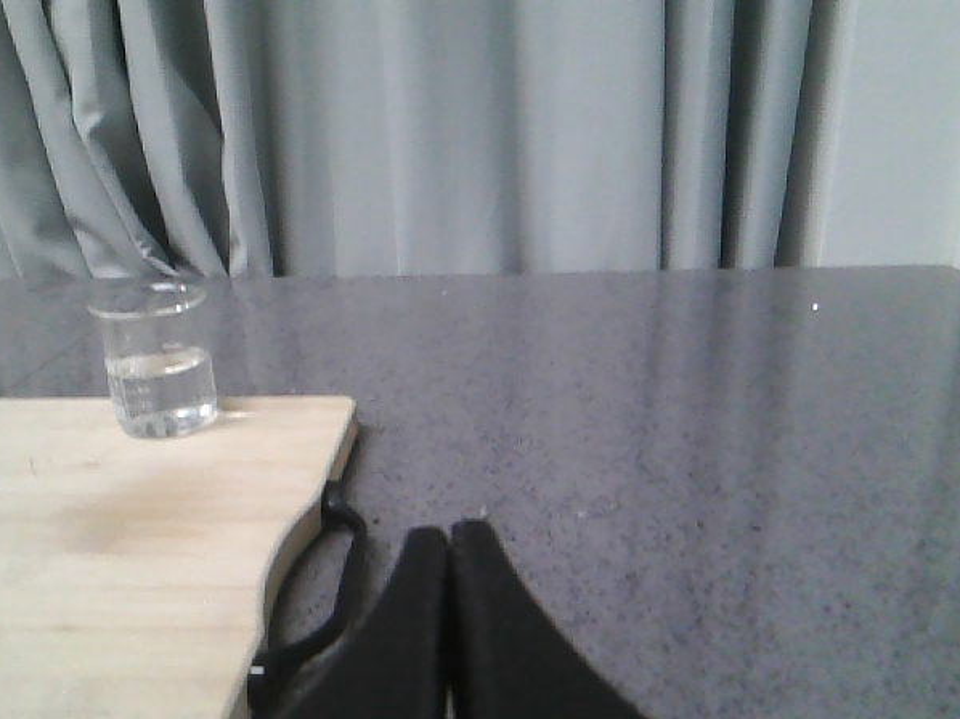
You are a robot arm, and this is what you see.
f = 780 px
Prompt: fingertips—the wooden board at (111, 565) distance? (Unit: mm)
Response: Estimated at 188 millimeters.

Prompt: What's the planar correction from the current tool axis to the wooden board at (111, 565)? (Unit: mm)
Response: Move 112 millimeters to the left and 83 millimeters down.

